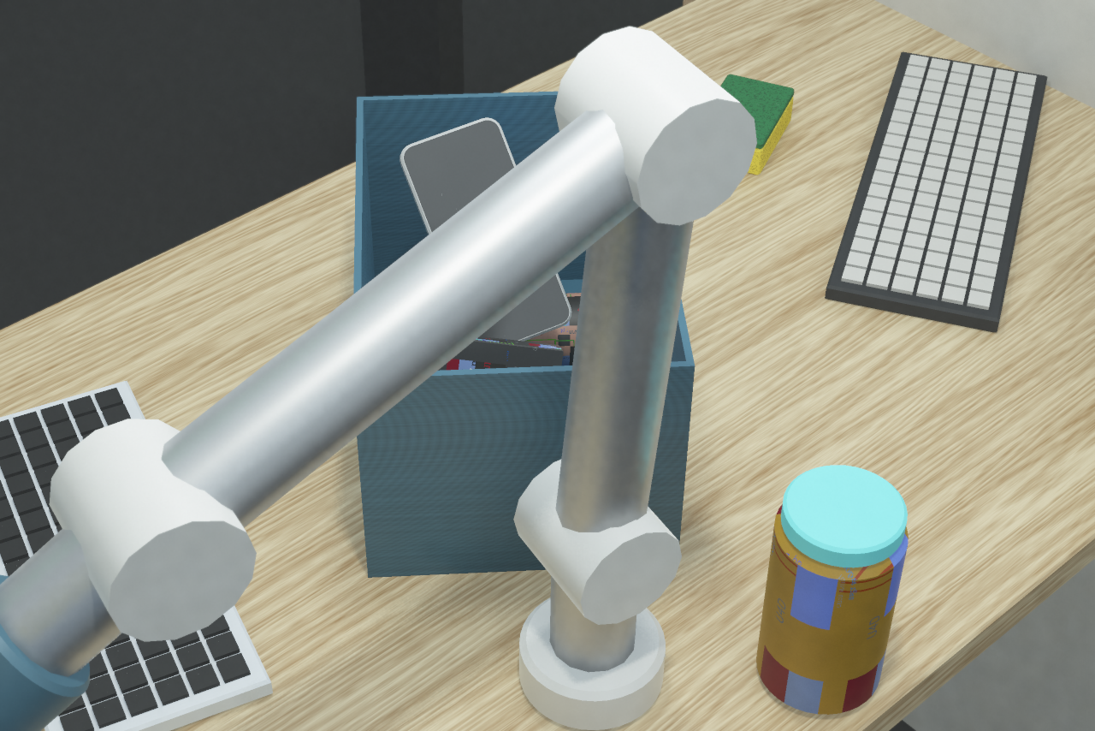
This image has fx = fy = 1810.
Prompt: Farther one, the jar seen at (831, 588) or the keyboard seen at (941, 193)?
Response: the keyboard

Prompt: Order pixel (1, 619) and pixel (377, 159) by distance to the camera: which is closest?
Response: pixel (1, 619)

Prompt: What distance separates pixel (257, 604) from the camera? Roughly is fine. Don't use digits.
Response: one thousand one hundred thirty-nine millimetres

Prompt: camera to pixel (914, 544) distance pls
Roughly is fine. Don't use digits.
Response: one thousand one hundred eighty-five millimetres

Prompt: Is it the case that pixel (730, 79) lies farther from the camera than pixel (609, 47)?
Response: yes

